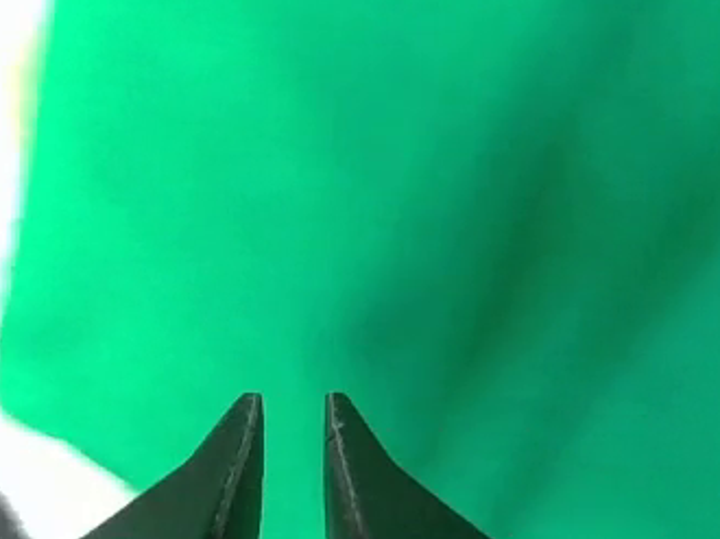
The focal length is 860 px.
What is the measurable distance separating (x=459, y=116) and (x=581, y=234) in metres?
0.029

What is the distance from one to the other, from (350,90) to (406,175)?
0.019 m

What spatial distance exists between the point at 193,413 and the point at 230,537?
127mm

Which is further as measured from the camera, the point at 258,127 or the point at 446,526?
the point at 258,127

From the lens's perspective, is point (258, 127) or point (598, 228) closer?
point (598, 228)

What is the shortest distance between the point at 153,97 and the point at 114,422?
95 millimetres

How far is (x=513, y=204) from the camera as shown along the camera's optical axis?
0.498 feet

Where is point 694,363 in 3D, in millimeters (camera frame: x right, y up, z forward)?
(56, -16, 148)

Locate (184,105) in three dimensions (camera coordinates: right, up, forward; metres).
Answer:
(-0.036, 0.034, 0.176)

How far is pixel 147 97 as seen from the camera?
0.179m

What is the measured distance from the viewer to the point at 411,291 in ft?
0.553

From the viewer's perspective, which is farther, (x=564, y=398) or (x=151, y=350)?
(x=151, y=350)

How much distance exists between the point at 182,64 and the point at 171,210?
0.033 m

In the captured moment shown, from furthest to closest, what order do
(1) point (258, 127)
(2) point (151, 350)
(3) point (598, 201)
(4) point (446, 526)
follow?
(2) point (151, 350) → (1) point (258, 127) → (3) point (598, 201) → (4) point (446, 526)

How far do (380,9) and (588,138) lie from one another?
4.1cm

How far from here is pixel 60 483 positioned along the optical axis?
0.851ft

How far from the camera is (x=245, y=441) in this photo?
0.116m

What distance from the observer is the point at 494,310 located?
16.2 cm

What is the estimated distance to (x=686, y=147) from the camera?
0.440 ft

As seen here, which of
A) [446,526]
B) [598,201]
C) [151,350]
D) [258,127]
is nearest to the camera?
[446,526]

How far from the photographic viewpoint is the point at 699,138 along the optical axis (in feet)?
0.435

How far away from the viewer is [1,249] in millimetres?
227

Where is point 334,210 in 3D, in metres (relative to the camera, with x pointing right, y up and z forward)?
(-0.005, 0.011, 0.169)
